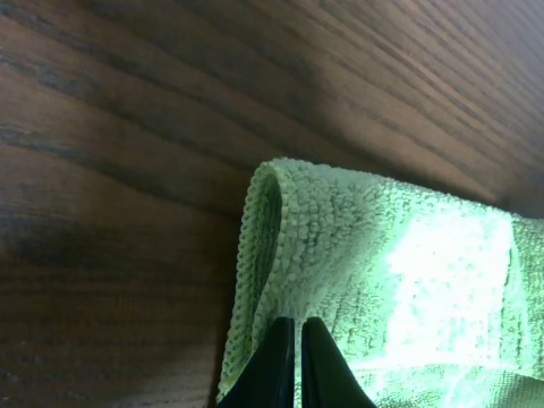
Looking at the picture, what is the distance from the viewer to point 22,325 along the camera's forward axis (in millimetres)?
83

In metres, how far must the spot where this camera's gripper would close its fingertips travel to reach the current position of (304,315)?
0.009

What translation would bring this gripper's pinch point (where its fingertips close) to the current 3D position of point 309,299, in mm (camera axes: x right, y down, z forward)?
(6, -7, 7)

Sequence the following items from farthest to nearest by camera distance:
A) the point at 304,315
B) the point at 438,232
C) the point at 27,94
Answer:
the point at 438,232
the point at 304,315
the point at 27,94

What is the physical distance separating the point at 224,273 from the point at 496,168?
15.3cm

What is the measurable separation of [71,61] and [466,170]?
6.26 inches

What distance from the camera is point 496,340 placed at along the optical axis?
6.11 inches

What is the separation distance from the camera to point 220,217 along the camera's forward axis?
4.13 inches

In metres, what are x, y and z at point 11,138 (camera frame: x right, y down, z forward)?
(-0.054, -0.014, 0.080)

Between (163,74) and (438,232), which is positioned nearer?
(163,74)

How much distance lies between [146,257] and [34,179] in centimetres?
3.0

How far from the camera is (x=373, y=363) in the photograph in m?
0.125

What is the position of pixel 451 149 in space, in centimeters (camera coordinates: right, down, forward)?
(8.0, -2.5, 15.9)

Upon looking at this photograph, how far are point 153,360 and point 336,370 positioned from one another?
55 millimetres

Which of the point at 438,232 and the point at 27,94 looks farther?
the point at 438,232

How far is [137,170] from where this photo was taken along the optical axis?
0.093m

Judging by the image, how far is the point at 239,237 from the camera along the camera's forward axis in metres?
0.108

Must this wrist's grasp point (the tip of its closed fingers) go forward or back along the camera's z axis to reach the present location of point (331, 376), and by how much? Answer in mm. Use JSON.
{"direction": "back", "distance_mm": 33}

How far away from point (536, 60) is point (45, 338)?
0.254 m

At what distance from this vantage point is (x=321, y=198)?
0.320ft

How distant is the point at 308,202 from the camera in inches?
3.75

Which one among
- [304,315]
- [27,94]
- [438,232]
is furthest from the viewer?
[438,232]

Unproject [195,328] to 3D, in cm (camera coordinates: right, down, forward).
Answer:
(-2.1, 3.4, 10.3)

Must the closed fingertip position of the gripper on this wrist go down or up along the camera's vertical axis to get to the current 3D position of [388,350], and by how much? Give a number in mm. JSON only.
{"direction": "down", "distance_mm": 18}

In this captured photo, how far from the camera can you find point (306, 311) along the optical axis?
0.337 feet

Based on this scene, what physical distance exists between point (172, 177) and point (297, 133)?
4.2 centimetres
